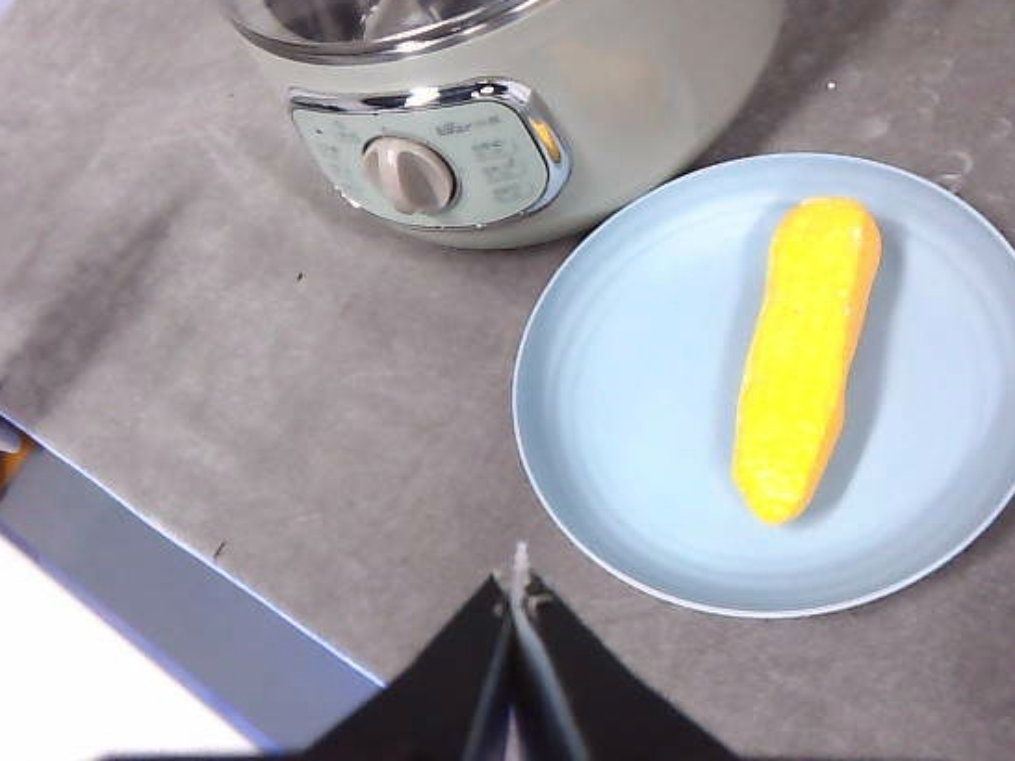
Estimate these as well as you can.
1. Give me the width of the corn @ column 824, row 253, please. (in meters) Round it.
0.04
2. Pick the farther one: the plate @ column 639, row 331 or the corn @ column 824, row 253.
plate
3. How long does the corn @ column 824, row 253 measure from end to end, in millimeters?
130
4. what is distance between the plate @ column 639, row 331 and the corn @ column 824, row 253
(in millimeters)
86
